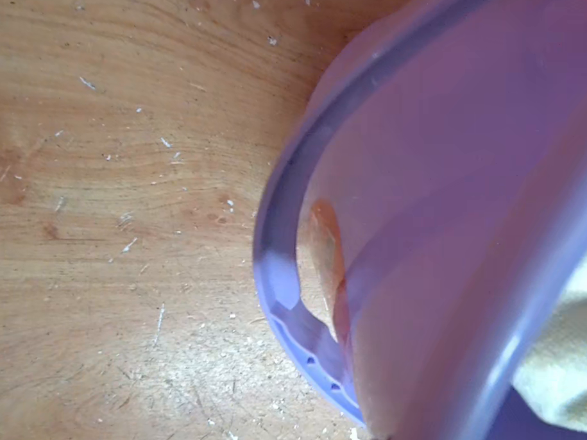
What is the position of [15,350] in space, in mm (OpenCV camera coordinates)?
(-130, 60, 256)

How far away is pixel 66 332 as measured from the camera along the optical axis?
257mm

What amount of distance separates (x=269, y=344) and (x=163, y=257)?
0.077 metres

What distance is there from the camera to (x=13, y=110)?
23.5 centimetres

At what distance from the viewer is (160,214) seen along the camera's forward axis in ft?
0.828

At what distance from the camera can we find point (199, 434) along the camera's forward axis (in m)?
0.280

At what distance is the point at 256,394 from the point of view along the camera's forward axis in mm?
281

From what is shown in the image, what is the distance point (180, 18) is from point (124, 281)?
129 millimetres

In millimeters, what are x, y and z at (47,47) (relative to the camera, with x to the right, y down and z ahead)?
(-106, -73, 232)

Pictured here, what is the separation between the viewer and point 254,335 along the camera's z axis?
0.896ft

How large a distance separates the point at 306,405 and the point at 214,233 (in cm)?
12.1

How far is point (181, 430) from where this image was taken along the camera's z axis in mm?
277

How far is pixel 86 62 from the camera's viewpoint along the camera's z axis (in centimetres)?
23.5

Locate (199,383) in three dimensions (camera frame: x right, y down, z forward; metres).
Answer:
(-0.051, 0.089, 0.274)

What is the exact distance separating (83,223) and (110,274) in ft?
0.090

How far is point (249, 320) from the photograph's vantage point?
0.271 metres
